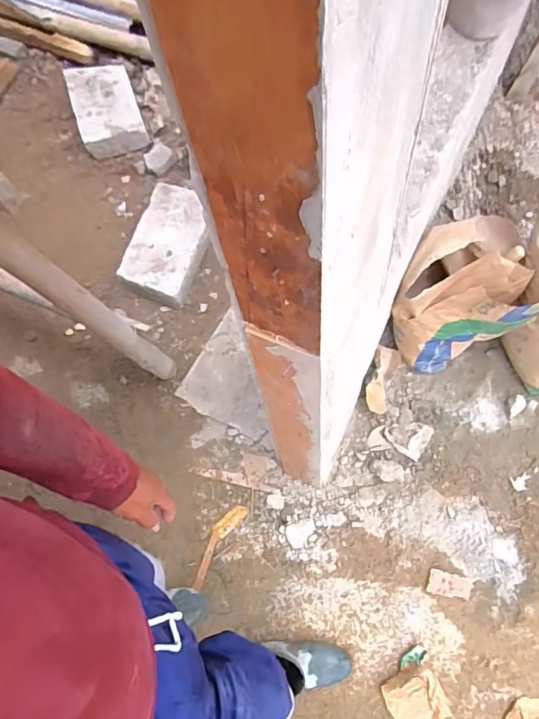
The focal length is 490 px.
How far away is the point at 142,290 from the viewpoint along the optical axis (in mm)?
1605

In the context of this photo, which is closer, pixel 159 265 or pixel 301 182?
pixel 301 182

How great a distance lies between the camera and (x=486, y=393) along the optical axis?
1.418m

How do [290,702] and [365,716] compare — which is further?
[365,716]

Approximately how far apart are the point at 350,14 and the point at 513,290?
107.9cm

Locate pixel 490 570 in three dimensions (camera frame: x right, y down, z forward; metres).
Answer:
(0.583, 0.555, 1.156)

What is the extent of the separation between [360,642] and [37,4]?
244.3 centimetres

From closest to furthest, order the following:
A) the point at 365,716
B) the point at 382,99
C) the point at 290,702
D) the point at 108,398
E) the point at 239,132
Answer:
the point at 239,132
the point at 382,99
the point at 290,702
the point at 365,716
the point at 108,398

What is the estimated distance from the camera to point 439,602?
3.716ft

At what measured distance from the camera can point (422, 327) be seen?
1.288 metres

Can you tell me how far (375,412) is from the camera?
1380mm

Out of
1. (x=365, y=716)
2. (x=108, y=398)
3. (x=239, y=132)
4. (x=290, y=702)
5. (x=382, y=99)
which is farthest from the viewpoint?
(x=108, y=398)

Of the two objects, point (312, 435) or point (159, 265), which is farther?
point (159, 265)

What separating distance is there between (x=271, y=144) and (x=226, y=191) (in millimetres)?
79

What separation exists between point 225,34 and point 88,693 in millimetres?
403

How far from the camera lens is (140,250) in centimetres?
160.6

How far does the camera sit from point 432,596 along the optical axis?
114.0 cm

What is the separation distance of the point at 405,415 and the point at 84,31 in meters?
1.783

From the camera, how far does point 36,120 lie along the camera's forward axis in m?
1.984

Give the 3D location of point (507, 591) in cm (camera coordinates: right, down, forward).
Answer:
(61.8, 60.0, 112.3)

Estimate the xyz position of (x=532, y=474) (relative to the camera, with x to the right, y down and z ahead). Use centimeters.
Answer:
(75.2, 33.3, 129.7)

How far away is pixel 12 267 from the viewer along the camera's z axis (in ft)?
3.245

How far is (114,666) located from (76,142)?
1.896 m
